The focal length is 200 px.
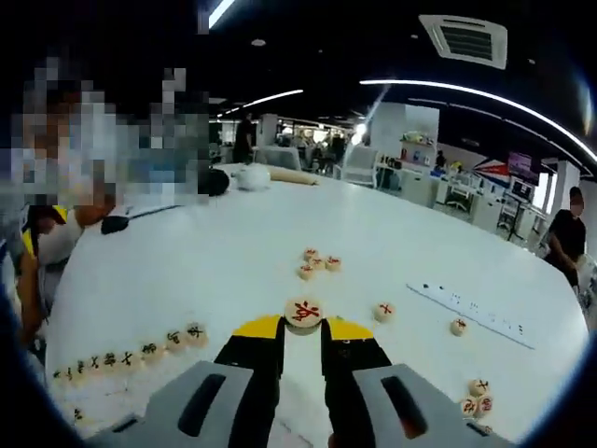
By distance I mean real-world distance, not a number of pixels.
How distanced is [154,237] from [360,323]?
1.445 feet

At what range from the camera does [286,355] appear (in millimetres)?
171

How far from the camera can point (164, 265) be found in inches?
10.91

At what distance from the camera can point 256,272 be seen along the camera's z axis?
297 millimetres

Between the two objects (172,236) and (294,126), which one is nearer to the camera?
(172,236)

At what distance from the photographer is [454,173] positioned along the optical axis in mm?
3425

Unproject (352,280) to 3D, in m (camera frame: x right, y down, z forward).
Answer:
(0.078, 0.084, 0.292)

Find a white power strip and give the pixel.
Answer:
(471, 311)

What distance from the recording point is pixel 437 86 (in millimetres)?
2400

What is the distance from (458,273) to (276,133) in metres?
5.469

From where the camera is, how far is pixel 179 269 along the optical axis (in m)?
0.276

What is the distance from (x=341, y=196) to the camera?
74.2cm

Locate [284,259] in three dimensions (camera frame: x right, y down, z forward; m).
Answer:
(-0.030, 0.056, 0.336)

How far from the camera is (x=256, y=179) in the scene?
2.413 feet

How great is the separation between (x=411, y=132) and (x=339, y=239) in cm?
377.9

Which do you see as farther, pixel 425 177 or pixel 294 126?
pixel 294 126

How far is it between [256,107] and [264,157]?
14.706ft

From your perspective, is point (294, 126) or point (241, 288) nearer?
point (241, 288)
